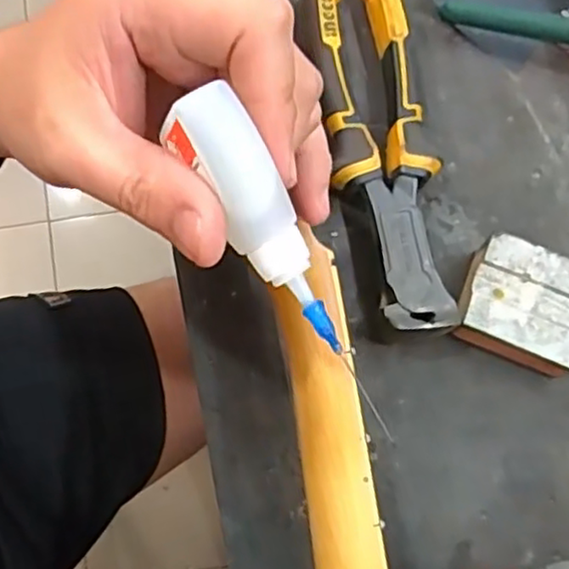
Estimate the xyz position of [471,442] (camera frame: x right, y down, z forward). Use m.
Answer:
(0.090, 0.077, 0.332)

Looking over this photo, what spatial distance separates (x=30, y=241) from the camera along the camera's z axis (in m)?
1.155

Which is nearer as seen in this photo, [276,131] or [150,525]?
[276,131]

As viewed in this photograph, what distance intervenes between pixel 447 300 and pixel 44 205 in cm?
95.7

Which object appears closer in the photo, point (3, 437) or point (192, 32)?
point (192, 32)

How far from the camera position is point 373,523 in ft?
0.833

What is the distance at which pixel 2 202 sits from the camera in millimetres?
1125

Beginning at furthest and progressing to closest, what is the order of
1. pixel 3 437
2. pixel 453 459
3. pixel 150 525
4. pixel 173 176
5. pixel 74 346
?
pixel 150 525
pixel 74 346
pixel 3 437
pixel 453 459
pixel 173 176

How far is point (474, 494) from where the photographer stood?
12.76 inches

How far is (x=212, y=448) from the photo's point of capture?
32.3 centimetres

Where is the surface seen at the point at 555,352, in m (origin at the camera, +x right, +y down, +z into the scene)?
(0.127, 0.033, 0.325)

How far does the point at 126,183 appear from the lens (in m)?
0.208

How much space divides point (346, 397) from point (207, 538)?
0.845 meters

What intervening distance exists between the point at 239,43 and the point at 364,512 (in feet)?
0.564

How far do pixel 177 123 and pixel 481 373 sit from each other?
213 mm

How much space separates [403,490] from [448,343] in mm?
77

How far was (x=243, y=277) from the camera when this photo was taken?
341 millimetres

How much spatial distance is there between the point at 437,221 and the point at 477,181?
0.033 metres

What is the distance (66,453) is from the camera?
45.9 centimetres

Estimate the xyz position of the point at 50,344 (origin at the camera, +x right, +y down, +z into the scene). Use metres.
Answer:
(-0.180, 0.046, 0.505)

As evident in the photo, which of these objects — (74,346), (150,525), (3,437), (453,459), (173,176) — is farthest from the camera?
(150,525)

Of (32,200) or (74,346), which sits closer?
(74,346)

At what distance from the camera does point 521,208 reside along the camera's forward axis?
1.222 feet
